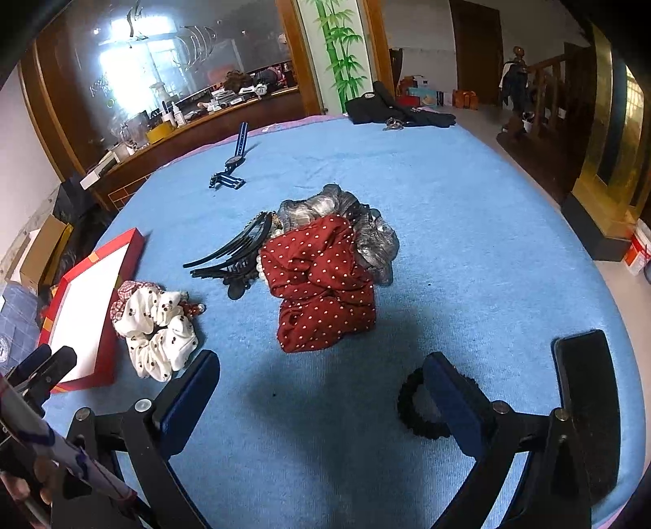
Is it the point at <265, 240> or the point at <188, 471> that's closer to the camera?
Measured from the camera, the closer of the point at <265, 240> and the point at <188, 471> is the point at <188, 471>.

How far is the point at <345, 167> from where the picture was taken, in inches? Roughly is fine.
Along the camera's viewing axis, the point at <345, 167> is 14 in out.

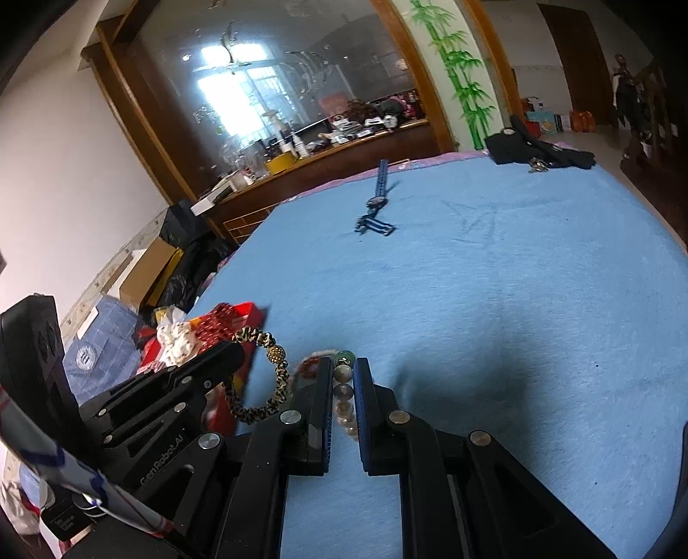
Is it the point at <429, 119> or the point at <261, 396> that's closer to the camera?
Measured from the camera, the closer of the point at <429, 119> and the point at <261, 396> is the point at <261, 396>.

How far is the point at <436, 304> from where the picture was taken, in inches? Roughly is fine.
Along the camera's viewing axis, the point at <436, 304> is 10 in out.

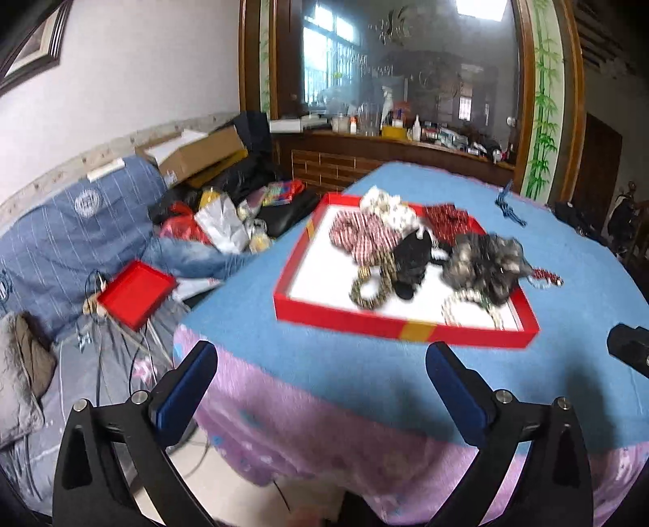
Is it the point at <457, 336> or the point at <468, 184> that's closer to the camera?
Measured from the camera, the closer of the point at <457, 336> and the point at <468, 184> is the point at <457, 336>.

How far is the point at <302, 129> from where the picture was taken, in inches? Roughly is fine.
Along the camera's viewing axis, the point at <302, 129> is 42 in out.

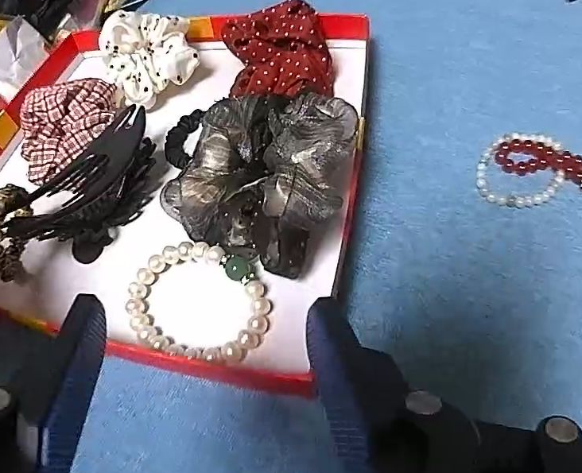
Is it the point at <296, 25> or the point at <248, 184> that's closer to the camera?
Measured from the camera, the closer of the point at <296, 25> and the point at <248, 184> is the point at <248, 184>.

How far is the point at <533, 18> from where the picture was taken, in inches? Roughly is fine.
Along the camera's viewing axis, the point at <533, 18> is 14 in out.

